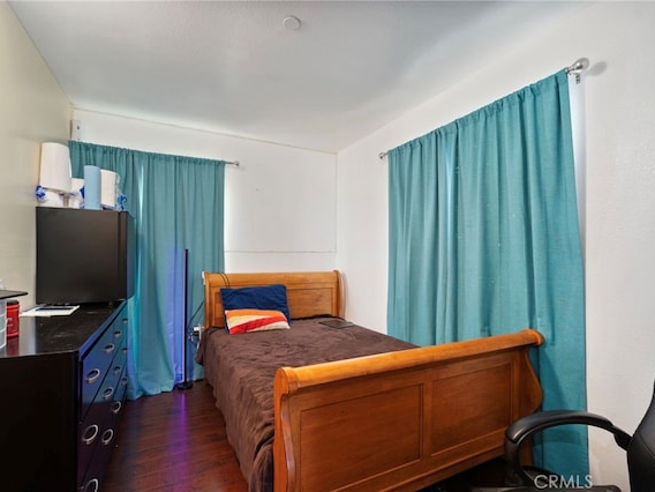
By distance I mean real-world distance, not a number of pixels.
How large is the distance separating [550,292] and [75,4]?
2.90 m

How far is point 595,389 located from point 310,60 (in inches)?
94.9

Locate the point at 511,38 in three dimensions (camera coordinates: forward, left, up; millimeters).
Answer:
(1871, -1066, 1207)

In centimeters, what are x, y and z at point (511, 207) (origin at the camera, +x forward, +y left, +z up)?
(189, -108, 23)

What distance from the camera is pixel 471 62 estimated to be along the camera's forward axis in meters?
2.09

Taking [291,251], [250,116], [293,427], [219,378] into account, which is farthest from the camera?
[291,251]

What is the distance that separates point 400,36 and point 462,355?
176 centimetres

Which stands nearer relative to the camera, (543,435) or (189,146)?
(543,435)

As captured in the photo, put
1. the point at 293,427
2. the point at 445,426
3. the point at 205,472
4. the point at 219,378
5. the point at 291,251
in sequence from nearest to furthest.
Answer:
the point at 293,427
the point at 445,426
the point at 205,472
the point at 219,378
the point at 291,251

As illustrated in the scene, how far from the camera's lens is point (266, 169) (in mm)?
3494

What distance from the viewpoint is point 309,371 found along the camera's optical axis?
3.83 feet

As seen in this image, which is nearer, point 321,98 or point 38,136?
point 38,136

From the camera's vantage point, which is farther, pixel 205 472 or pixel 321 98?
pixel 321 98

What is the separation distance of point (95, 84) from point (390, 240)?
2.70 meters

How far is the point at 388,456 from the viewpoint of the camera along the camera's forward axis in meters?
1.37

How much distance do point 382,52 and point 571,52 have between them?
3.25 ft

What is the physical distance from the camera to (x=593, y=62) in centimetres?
162

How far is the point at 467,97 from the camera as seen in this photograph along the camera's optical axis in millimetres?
2266

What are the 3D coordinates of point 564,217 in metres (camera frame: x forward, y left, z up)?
(1.69, -1.23, 0.15)

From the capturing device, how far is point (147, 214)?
284cm

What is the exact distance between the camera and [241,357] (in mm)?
2104

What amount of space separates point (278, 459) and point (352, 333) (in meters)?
1.69

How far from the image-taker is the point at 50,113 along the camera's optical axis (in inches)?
81.8
